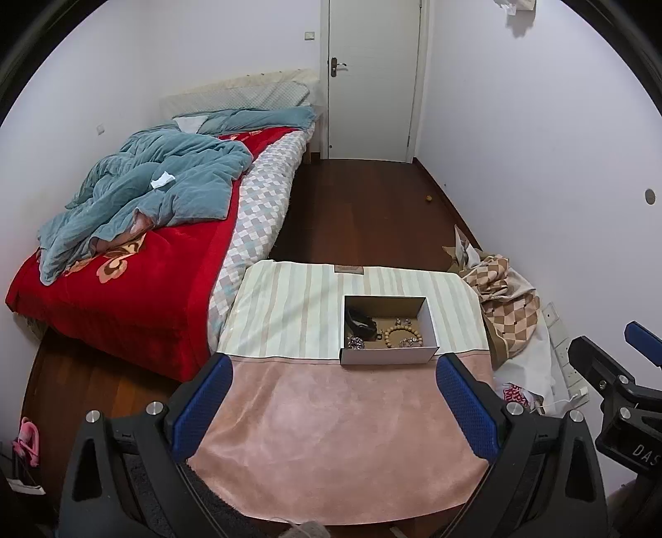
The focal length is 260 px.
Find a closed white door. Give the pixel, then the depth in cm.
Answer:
(372, 78), 167.9 cm

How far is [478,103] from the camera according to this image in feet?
3.417

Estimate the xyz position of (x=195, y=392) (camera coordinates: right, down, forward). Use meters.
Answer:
(-0.052, 0.042, 0.079)

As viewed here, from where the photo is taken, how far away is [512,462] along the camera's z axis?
0.043m

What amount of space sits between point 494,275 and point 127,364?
5.323 feet

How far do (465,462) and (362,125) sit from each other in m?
2.467

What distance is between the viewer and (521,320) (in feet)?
2.505

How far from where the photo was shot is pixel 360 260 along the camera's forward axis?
133.5 cm

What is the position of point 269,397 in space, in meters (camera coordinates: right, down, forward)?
(-0.116, 0.213, 0.421)

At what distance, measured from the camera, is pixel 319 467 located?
337 mm

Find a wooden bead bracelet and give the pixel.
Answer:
(400,336)

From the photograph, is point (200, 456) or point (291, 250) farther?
point (291, 250)

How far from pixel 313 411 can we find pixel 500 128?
1452mm

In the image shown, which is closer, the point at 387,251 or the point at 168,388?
the point at 168,388

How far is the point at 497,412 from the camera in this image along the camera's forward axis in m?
0.065

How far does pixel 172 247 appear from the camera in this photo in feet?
2.020

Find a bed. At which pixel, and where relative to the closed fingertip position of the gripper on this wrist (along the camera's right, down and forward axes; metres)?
[137,265], offset (-0.559, -0.080, 0.436)

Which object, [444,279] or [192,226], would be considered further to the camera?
[192,226]

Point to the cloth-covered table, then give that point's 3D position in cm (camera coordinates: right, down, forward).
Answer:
[331,434], at (-0.3, 26.4, 38.1)

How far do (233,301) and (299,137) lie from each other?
1.292 m

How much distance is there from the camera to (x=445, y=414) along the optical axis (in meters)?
0.397

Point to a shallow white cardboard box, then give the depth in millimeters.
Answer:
(389, 354), 437 millimeters

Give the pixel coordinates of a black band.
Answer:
(360, 322)
